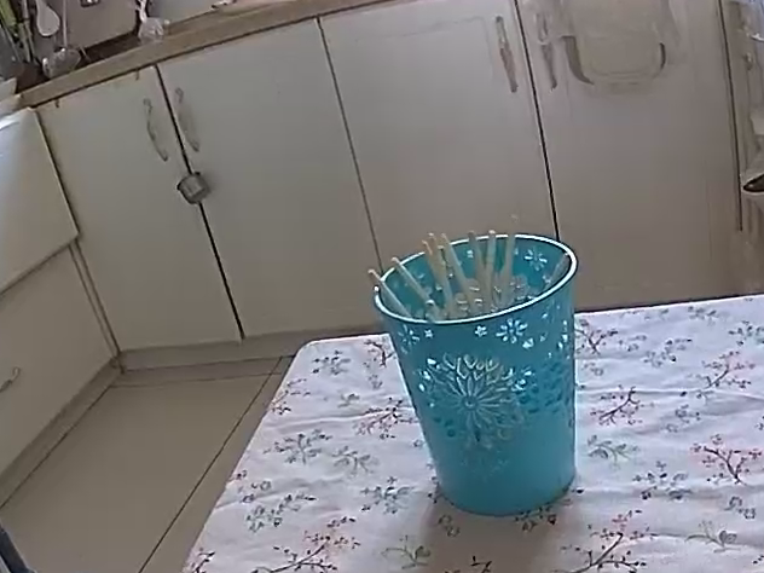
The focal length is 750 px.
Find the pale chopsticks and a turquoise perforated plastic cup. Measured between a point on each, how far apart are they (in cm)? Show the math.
Pale chopsticks: at (462, 281), depth ≈ 50.1 cm
Turquoise perforated plastic cup: at (492, 389), depth ≈ 43.3 cm
Difference across the image ≈ 7.5 cm
Depth difference = 50.1 - 43.3 = 6.8 cm
Total distance = √(difference across the image² + depth difference²) = √(7.5² + 6.8²) = 10.1 cm
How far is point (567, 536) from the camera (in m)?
0.458
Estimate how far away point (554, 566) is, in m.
0.439
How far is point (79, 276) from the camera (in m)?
1.697
